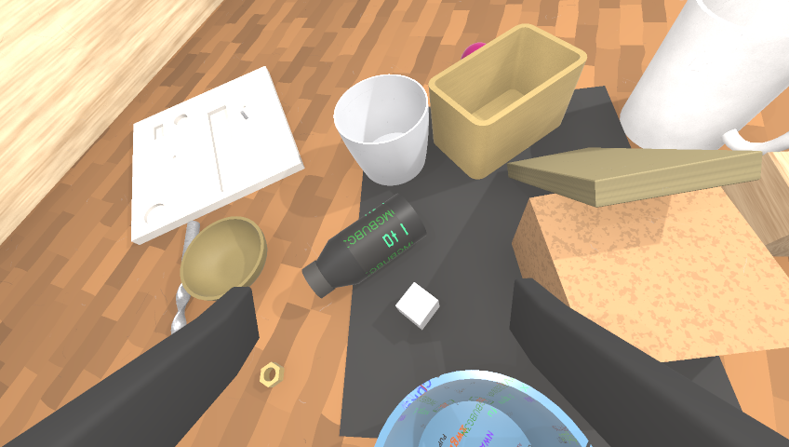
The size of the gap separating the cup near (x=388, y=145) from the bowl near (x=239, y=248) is 4.4 inches.
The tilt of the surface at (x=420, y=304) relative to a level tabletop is 0 degrees.
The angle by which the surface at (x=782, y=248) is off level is 90 degrees.
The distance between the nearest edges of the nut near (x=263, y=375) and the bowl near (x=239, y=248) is 2.6 inches.
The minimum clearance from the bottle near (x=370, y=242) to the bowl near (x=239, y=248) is 1.7 inches.
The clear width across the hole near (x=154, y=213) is 1.0 inches.
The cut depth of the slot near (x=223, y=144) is 0.2 inches.
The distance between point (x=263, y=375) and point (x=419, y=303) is 5.5 inches.
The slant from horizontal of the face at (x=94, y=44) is 90 degrees.
